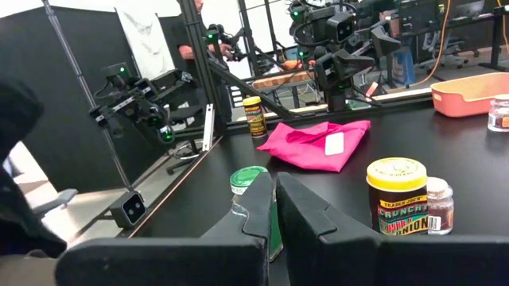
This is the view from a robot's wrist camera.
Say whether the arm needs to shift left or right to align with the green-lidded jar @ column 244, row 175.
Left
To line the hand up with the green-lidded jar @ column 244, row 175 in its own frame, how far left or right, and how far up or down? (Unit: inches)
0.8 in left and 3.2 in down
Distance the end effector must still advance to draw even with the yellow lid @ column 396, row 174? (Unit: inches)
Around 4.1 in
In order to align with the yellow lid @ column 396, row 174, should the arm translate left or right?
Right
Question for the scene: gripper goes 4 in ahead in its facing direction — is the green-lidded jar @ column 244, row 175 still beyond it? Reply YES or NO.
YES
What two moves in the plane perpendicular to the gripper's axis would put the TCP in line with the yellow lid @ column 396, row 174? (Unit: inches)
4.5 in right and 2.0 in down
